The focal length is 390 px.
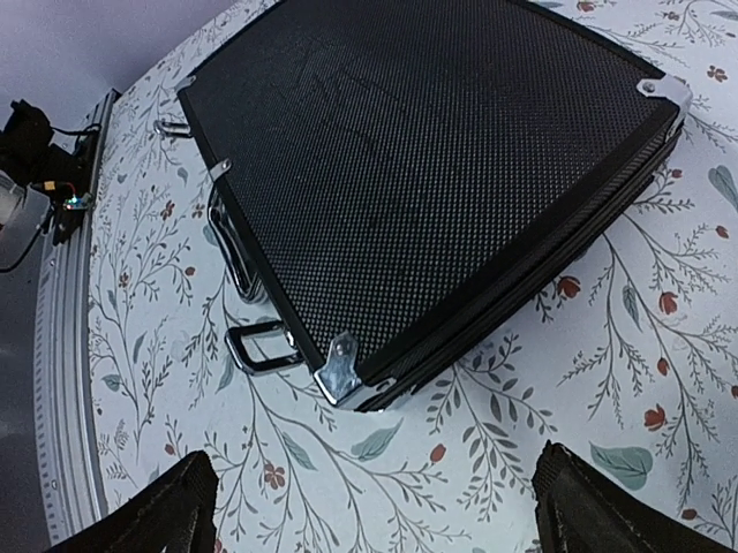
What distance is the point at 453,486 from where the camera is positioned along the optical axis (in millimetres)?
164

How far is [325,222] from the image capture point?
6.49 inches

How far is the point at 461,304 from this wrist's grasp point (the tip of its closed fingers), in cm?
6.5

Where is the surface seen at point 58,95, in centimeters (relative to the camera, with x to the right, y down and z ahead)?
(-56.4, -32.4, 50.0)

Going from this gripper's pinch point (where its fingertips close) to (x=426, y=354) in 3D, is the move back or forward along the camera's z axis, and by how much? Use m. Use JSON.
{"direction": "forward", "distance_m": 0.054}

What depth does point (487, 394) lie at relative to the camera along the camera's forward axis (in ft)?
0.57

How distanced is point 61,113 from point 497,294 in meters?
0.80

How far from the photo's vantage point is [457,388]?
180mm

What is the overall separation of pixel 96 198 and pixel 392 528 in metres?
0.48

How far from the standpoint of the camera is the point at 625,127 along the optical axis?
12.8cm

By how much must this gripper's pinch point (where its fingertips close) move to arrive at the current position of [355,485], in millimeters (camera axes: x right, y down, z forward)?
(-9, 55, 87)

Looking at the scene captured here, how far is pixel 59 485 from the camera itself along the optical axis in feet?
0.86

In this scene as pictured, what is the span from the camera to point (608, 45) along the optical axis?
0.468 feet

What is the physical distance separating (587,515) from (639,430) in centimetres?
10.8

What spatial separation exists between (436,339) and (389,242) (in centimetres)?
4.1

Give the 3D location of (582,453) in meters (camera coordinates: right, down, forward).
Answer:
(0.096, 0.081, 0.147)

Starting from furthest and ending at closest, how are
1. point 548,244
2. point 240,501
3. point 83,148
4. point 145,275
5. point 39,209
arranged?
point 39,209 > point 83,148 > point 145,275 > point 240,501 > point 548,244

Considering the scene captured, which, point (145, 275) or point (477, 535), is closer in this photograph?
point (477, 535)

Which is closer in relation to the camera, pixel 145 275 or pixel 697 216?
pixel 697 216

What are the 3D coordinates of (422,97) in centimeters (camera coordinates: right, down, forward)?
(2.4, -8.3, 17.1)

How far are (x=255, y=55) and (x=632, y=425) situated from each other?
32.0 centimetres

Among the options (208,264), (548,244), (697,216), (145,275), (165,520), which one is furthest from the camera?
(145,275)

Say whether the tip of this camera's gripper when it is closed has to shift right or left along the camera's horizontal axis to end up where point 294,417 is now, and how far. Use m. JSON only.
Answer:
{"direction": "left", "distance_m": 0.044}

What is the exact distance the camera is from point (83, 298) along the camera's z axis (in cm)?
33.6

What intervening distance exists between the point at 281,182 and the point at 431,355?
0.11 m

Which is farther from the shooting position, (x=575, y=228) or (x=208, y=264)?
(x=208, y=264)

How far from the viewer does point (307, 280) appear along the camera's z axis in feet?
0.52
